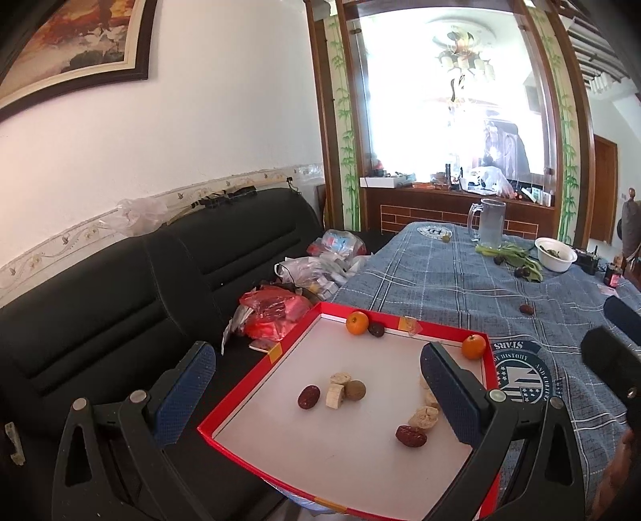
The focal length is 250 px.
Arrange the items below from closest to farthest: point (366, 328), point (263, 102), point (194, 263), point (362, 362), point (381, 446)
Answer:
1. point (381, 446)
2. point (362, 362)
3. point (366, 328)
4. point (194, 263)
5. point (263, 102)

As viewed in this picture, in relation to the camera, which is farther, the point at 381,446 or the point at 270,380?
the point at 270,380

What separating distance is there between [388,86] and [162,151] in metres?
1.38

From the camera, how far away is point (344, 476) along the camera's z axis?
0.502 ft

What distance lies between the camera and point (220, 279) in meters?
0.92

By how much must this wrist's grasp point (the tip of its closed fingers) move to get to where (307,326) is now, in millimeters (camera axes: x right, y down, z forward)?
(-14, 44, 214)

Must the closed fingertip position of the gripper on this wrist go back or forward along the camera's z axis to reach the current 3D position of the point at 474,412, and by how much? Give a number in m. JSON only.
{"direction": "back", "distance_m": 0.075}

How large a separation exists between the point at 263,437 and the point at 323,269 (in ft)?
2.65

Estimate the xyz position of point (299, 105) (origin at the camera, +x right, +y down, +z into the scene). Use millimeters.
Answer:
(-129, -1192, 1490)

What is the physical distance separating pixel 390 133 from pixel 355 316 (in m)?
1.49

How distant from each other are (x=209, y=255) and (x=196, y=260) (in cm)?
6.0

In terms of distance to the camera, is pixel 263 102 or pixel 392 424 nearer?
pixel 392 424

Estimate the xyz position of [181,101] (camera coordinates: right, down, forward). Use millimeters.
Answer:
(-646, -803, 835)

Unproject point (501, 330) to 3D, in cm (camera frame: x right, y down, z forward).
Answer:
(28.6, 9.3, 30.0)

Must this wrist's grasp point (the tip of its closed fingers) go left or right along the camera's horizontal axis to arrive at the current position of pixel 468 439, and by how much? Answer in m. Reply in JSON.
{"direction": "right", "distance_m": 0.049}

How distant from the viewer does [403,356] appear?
29.1cm

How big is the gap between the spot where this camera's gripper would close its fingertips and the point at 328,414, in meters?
0.14

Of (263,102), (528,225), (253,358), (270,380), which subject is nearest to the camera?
(270,380)

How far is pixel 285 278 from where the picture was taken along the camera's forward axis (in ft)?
3.38

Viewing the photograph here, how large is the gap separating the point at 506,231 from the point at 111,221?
1833 mm

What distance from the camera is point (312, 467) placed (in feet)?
0.53

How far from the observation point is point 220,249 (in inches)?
37.44

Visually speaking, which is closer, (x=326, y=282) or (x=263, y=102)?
(x=326, y=282)

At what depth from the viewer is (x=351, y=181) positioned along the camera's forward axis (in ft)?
5.28

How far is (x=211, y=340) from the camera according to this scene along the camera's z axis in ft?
2.64

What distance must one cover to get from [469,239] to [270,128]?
4.261 ft

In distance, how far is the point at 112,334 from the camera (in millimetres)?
569
